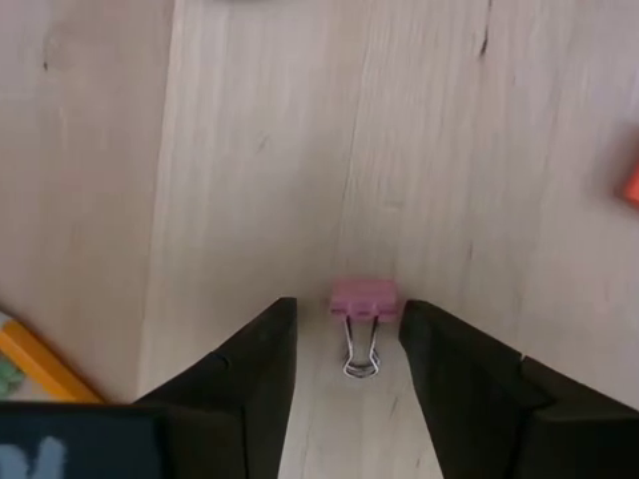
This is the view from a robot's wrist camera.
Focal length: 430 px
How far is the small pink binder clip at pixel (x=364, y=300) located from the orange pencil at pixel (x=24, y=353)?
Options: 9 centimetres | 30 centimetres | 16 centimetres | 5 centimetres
9 centimetres
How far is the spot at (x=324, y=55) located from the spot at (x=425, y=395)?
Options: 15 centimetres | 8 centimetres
8 centimetres
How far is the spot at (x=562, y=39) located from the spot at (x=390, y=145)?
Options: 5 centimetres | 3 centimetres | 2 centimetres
5 centimetres
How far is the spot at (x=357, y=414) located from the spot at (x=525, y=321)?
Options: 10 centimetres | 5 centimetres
5 centimetres
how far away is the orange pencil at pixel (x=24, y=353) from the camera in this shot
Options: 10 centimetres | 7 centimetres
10 centimetres
